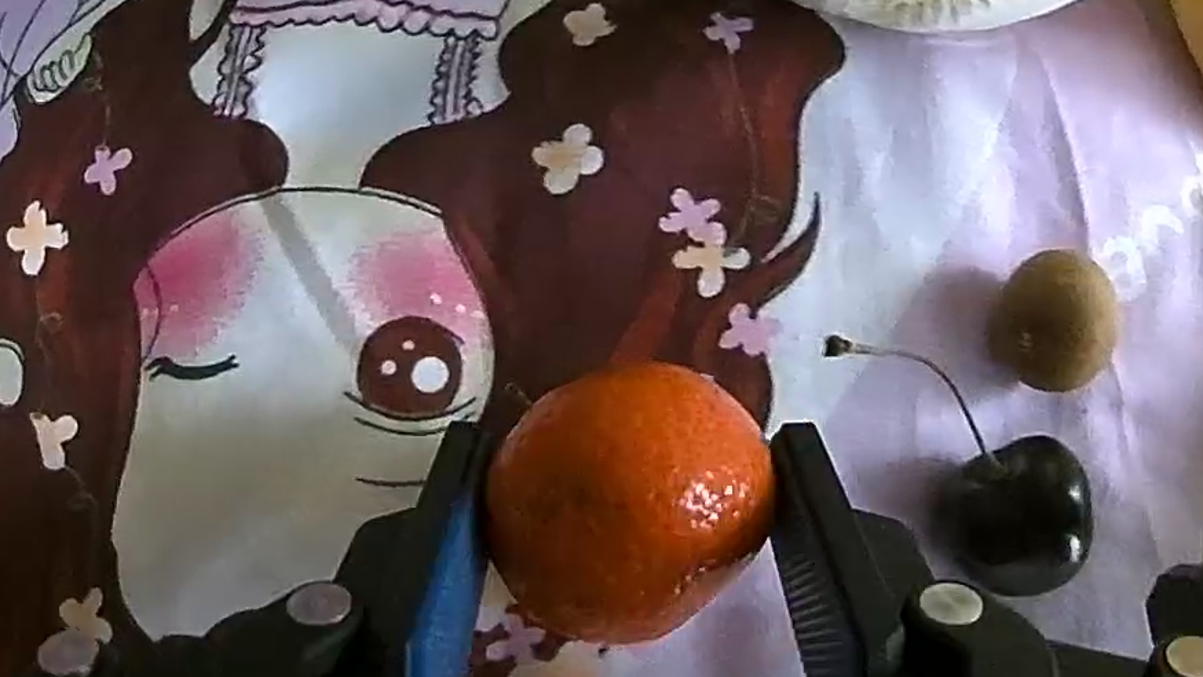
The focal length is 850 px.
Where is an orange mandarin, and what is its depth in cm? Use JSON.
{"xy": [633, 501], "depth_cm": 9.8}
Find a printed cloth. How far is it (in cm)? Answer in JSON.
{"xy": [905, 168], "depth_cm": 16.7}
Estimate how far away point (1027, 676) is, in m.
0.065
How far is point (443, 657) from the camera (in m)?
0.082
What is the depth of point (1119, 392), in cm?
15.5
